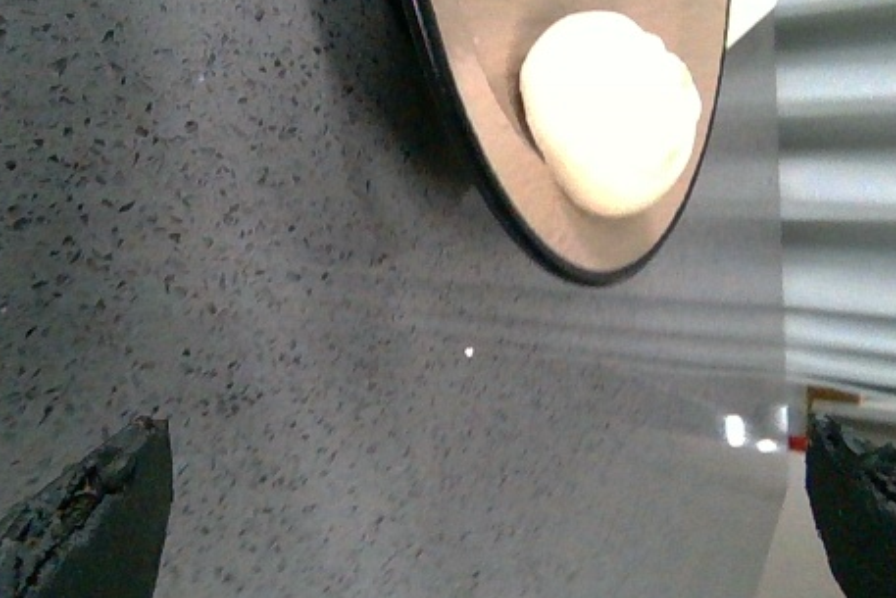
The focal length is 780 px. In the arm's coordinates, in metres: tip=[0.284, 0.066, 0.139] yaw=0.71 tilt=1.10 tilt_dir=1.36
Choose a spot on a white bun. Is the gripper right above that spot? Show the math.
White bun: pixel (610, 112)
Spot straight below the gripper: (87, 395)
Offset right in the image: about 0.101 m
Offset up in the image: about 0.067 m
Image right, in the arm's axes = (cos(yaw), sin(yaw)) = (cos(0.71), sin(0.71)) = (0.758, 0.652)
Image up, in the arm's axes = (-sin(yaw), cos(yaw)) = (-0.652, 0.758)
Move = offset right * image right + offset up * image up = 0.101 * (0.758, 0.652) + 0.067 * (-0.652, 0.758) = (0.033, 0.117) m
Target = tip + move = (0.284, 0.066) + (0.033, 0.117) = (0.317, 0.183) m
Distance to move = sqrt(0.033^2 + 0.117^2) = 0.122 m
Lined up (within 0.02 m)? 0.122 >= 0.02, so no
